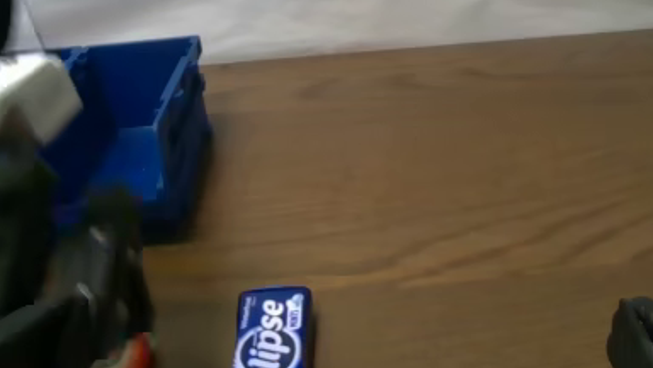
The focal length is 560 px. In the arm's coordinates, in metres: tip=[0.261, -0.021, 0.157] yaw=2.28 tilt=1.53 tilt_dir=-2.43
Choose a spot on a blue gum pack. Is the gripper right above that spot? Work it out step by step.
Blue gum pack: at (271, 358)
Going straight down, the gripper lands: below the image
Gap right in the image ≈ -0.050 m
Gap up in the image ≈ 0.092 m
Image right, in the arm's axes = (cos(yaw), sin(yaw)) = (cos(2.28), sin(2.28)) = (-0.651, 0.759)
Image up, in the arm's axes = (-sin(yaw), cos(yaw)) = (-0.759, -0.651)
Move = gap right × image right + gap up × image up = -0.050 × (-0.651, 0.759) + 0.092 × (-0.759, -0.651) = (-0.037, -0.098) m
Goal = tip + move = (0.261, -0.021) + (-0.037, -0.098) = (0.224, -0.119) m
Distance to move = √((-0.037)² + (-0.098)²) = 0.105 m
Lined up (within 0.02 m)? 0.105 ≥ 0.02, so no
